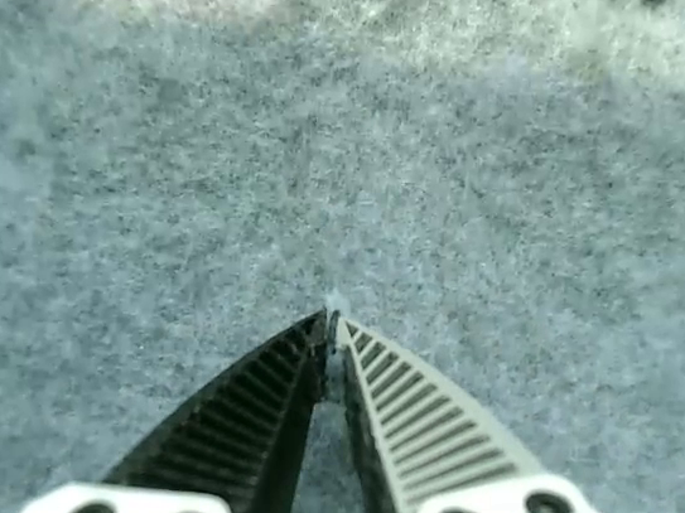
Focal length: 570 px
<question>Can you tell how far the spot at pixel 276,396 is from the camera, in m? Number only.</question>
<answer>0.103</answer>
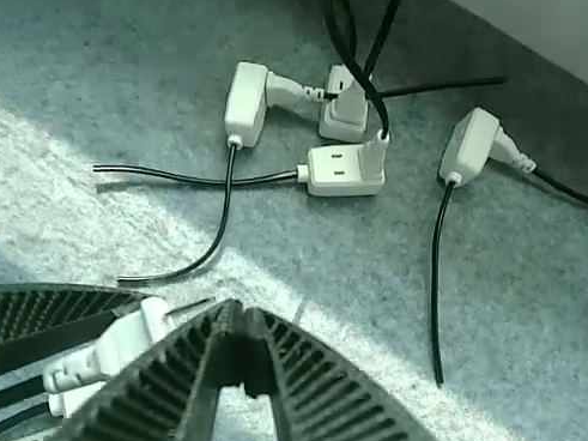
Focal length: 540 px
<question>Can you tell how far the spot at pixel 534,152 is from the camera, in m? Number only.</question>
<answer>0.401</answer>
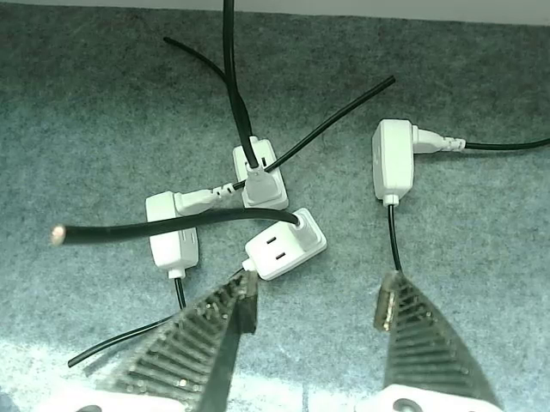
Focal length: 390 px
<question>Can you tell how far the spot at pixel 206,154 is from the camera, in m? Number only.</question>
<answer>0.291</answer>
